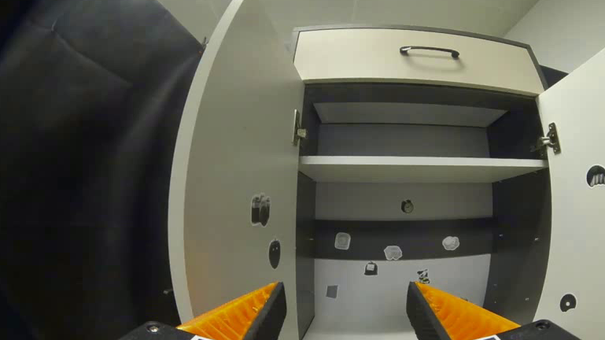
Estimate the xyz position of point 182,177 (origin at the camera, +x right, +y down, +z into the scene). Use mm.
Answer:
(-90, 6, 173)

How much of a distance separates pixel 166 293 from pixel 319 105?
88.0 cm

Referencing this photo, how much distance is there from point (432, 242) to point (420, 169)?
30.1 centimetres

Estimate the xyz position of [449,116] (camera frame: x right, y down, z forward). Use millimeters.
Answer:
(400, -172, 595)

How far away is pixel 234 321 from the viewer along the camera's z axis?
0.102 meters

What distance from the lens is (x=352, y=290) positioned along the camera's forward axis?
0.626m

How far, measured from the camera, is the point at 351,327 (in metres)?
0.594

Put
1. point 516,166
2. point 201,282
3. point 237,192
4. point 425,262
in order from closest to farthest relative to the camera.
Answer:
point 201,282 → point 237,192 → point 516,166 → point 425,262

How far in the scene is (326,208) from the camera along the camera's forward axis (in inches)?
26.68

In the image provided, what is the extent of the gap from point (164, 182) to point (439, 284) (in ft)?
3.175

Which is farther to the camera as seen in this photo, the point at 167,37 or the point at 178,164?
the point at 167,37

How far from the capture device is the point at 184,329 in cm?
8.6

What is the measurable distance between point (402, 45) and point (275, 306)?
0.571 m

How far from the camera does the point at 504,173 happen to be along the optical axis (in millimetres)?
425

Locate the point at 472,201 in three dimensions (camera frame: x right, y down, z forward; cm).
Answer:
(47.2, 10.3, 58.4)

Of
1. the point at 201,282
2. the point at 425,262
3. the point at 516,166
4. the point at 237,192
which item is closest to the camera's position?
the point at 201,282

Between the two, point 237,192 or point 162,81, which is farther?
point 162,81

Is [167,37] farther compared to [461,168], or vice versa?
[167,37]

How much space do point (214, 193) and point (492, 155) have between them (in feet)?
2.388

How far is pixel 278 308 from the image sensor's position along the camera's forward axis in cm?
13.4

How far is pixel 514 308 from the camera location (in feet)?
1.152

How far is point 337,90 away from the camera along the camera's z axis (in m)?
0.523

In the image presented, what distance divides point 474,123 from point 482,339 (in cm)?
73.5
